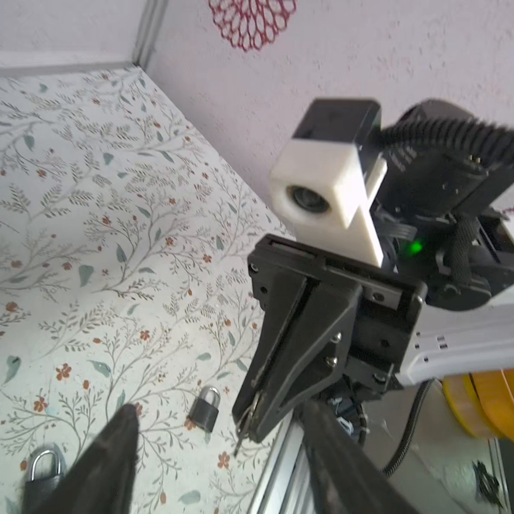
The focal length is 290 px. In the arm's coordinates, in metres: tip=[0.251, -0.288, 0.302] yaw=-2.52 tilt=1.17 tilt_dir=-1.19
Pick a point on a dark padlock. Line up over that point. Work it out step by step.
Dark padlock: at (40, 488)
Spot straight below the gripper: (82, 464)
Gap right in the image ≈ -0.033 m
Gap up in the image ≈ -0.019 m
Image right, in the arm's axes = (cos(yaw), sin(yaw)) = (cos(-2.52), sin(-2.52)) = (-0.813, -0.582)
Image up, in the arm's axes = (-sin(yaw), cos(yaw)) = (0.582, -0.813)
Move = gap right × image right + gap up × image up = -0.033 × (-0.813, -0.582) + (-0.019) × (0.582, -0.813) = (0.016, 0.035) m
Target = tip + move = (0.251, -0.288) + (0.016, 0.035) = (0.267, -0.253) m
Distance to move = √(0.016² + 0.035²) = 0.038 m
Lined up already (within 0.02 m)? 0.038 ≥ 0.02, so no
